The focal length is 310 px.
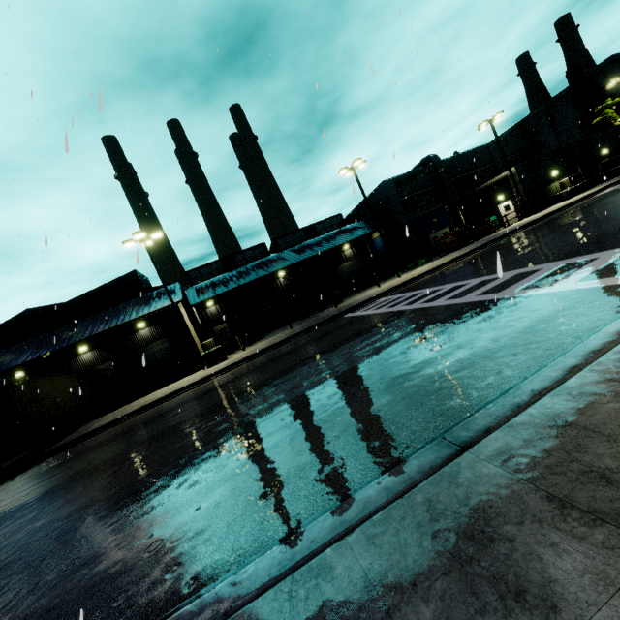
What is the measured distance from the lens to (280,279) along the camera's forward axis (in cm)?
3853

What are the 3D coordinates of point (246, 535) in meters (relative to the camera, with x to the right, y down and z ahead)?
(-0.68, 2.40, 3.31)

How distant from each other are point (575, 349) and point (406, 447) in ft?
7.24

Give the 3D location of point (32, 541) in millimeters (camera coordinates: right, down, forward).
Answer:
(-5099, 4245, 5695)

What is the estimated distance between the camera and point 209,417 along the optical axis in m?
8.97

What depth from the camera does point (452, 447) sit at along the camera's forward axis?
2.80 metres

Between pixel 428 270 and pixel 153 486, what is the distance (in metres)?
19.7

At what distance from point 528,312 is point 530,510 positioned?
17.1 ft

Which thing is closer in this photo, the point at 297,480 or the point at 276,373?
the point at 297,480

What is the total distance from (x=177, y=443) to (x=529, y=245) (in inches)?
641

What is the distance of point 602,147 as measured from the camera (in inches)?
1292

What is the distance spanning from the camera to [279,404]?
727cm

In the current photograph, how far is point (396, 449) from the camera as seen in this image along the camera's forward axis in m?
3.62

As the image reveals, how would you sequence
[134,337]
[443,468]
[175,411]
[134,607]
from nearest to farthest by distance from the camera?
[443,468] → [134,607] → [175,411] → [134,337]

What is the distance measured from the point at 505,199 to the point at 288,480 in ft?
121

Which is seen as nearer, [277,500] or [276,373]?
[277,500]

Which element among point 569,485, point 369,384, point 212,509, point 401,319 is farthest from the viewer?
point 401,319

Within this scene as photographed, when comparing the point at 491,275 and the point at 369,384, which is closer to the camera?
the point at 369,384

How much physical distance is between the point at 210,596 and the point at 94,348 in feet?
103

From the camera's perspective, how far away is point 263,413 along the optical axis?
7.14m

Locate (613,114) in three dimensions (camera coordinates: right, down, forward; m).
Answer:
(34.60, -22.24, 35.31)

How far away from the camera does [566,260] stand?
8812mm

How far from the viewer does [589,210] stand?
1722 cm
